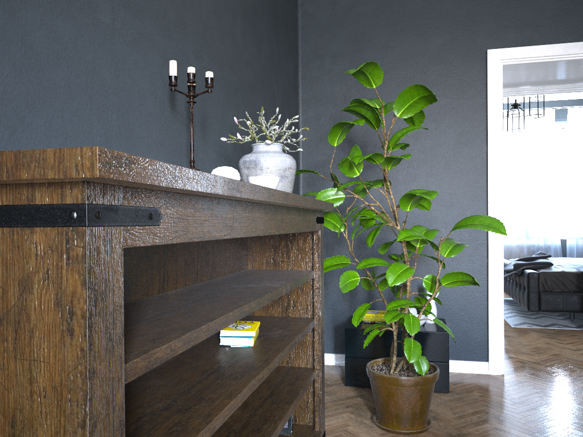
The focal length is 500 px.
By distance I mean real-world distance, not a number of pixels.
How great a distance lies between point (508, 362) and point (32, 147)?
3.71 m

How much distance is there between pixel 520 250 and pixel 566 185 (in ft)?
4.44

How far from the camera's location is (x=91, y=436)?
26.8 inches

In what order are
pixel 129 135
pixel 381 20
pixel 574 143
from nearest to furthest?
pixel 129 135 → pixel 381 20 → pixel 574 143

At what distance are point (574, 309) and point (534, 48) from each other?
2813 mm

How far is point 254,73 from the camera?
279 centimetres

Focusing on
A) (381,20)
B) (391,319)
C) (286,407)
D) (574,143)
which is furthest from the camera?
(574,143)

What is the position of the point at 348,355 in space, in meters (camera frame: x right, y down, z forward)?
(0.37, 0.84, 3.28)

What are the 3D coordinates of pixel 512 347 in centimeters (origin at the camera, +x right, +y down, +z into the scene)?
(188, 103, 428)

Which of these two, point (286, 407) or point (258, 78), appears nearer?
point (286, 407)

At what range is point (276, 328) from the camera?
2.21 meters

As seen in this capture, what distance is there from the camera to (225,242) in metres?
2.22

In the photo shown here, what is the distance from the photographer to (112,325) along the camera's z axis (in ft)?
2.39

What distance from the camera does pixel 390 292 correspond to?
3.73 m

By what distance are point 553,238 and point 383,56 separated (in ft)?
17.2

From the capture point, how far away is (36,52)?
117 cm

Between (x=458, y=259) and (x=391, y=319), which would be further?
(x=458, y=259)

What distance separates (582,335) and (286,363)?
357cm

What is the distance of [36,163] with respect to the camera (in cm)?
64

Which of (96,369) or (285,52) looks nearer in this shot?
(96,369)

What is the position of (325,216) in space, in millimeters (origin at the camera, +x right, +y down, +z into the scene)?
(207, -60, 3031)

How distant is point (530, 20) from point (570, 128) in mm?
4805

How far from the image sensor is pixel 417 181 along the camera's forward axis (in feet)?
12.1
